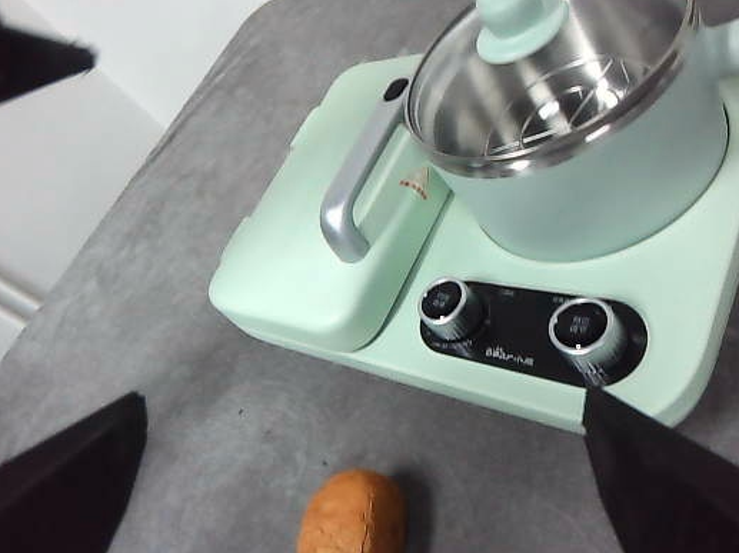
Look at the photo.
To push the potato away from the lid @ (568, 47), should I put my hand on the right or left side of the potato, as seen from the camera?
right
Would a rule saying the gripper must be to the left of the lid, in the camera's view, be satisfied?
yes
